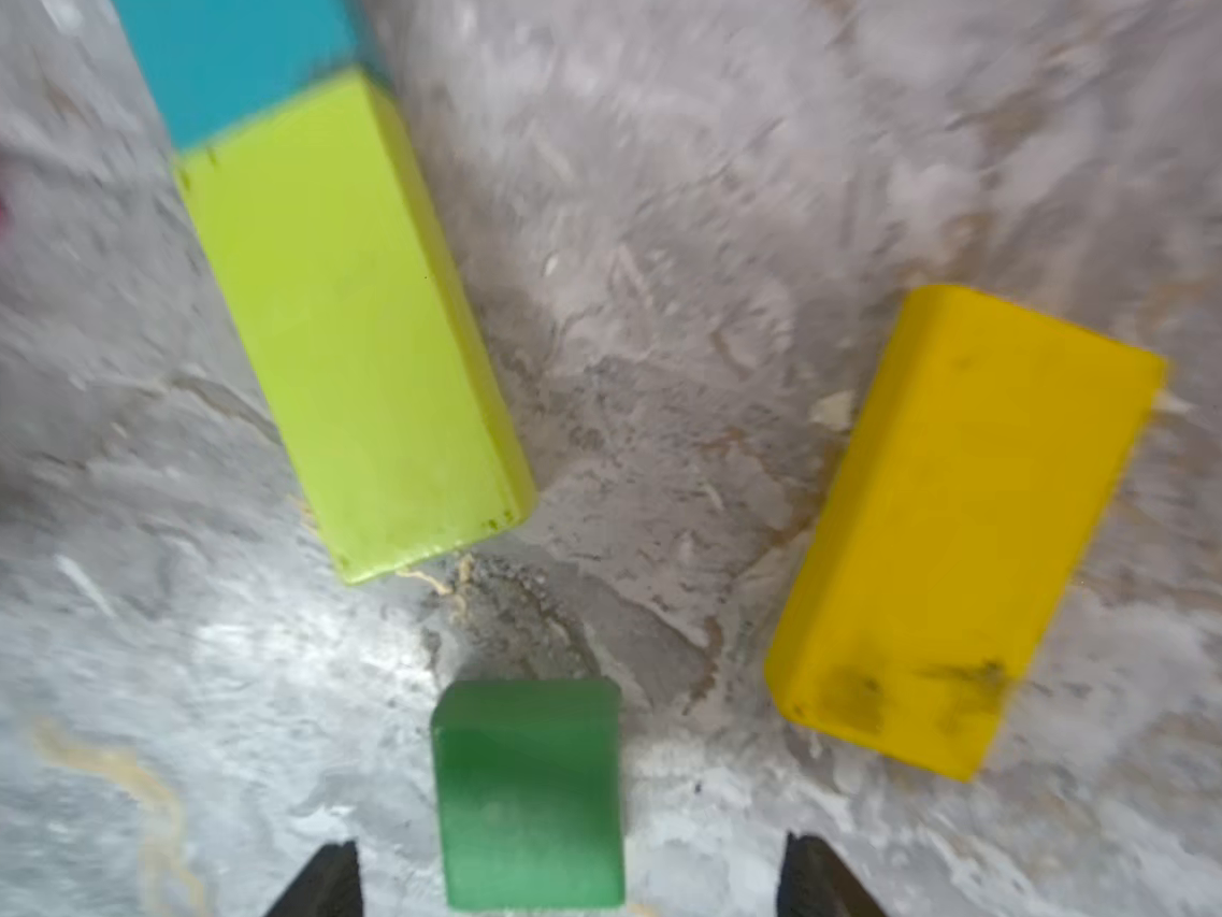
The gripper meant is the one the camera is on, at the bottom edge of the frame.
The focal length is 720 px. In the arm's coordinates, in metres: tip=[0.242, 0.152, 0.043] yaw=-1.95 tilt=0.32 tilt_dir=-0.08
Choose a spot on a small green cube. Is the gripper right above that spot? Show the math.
Small green cube: at (531, 798)
Where the gripper would land: (592, 820)
Error right in the image ≈ -0.009 m
Error up in the image ≈ 0.004 m
Image right, in the arm's axes = (cos(yaw), sin(yaw)) = (cos(-1.95), sin(-1.95)) = (-0.370, -0.929)
Image up, in the arm's axes = (-sin(yaw), cos(yaw)) = (0.929, -0.370)
Move = error right · image right + error up · image up = -0.009 · (-0.370, -0.929) + 0.004 · (0.929, -0.370) = (0.007, 0.007) m
Goal = tip + move = (0.242, 0.152) + (0.007, 0.007) = (0.249, 0.159) m
Distance to move = √(0.007² + 0.007²) = 0.010 m
Lined up (within 0.02 m)? 0.010 < 0.02, so yes
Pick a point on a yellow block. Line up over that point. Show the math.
Yellow block: at (963, 523)
Where the gripper would land: (592, 820)
Error right in the image ≈ 0.050 m
Error up in the image ≈ 0.044 m
Image right, in the arm's axes = (cos(yaw), sin(yaw)) = (cos(-1.95), sin(-1.95)) = (-0.370, -0.929)
Image up, in the arm's axes = (-sin(yaw), cos(yaw)) = (0.929, -0.370)
Move = error right · image right + error up · image up = 0.050 · (-0.370, -0.929) + 0.044 · (0.929, -0.370) = (0.022, -0.063) m
Goal = tip + move = (0.242, 0.152) + (0.022, -0.063) = (0.264, 0.089) m
Distance to move = √(0.022² + (-0.063)²) = 0.067 m
Lined up before the move (within 0.02 m)? 0.067 ≥ 0.02, so no
